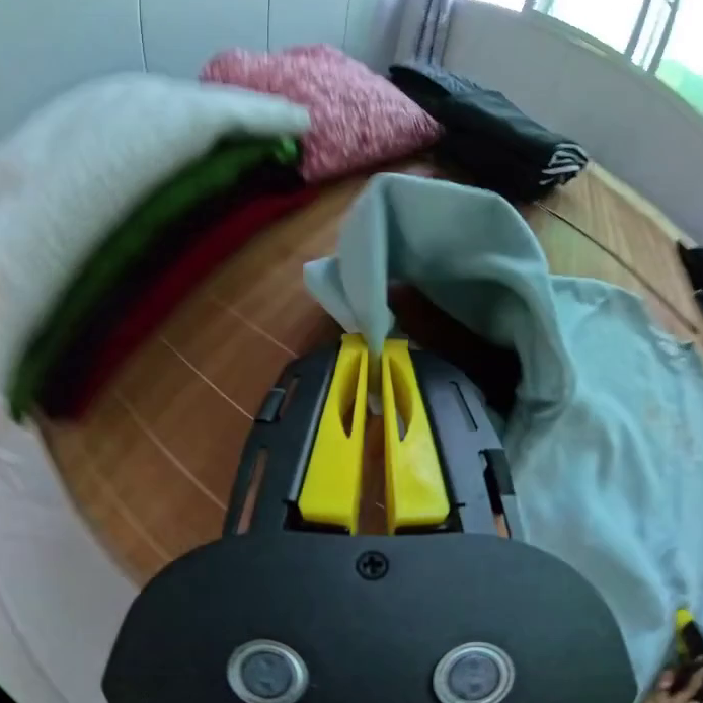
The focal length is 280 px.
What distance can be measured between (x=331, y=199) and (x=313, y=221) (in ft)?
0.218

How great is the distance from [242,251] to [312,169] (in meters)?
0.151

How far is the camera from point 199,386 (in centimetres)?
26.7

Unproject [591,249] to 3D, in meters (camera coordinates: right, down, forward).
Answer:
(0.474, -0.202, 0.416)

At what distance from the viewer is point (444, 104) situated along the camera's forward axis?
432 mm

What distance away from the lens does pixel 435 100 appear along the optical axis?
459 mm

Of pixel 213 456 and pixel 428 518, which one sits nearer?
pixel 428 518

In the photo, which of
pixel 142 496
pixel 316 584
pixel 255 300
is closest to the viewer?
pixel 316 584

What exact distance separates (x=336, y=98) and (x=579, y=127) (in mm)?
1840

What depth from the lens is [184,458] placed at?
0.233 metres

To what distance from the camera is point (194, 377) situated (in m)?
0.271

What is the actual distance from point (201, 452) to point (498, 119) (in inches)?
26.88

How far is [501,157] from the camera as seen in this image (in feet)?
1.325

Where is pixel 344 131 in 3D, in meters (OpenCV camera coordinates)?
(-0.016, -0.325, 0.345)

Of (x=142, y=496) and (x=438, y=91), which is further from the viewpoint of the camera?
(x=438, y=91)

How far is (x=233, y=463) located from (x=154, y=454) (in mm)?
86

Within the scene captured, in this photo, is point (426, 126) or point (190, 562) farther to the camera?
point (426, 126)

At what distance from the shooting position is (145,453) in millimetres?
230

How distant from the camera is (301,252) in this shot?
0.358m

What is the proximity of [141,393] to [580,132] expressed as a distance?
225.7 centimetres

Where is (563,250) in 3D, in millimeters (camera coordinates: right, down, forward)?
(378, -181, 400)

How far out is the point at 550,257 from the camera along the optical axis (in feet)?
1.270

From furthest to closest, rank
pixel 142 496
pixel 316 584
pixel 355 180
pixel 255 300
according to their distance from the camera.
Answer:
pixel 355 180 → pixel 255 300 → pixel 142 496 → pixel 316 584
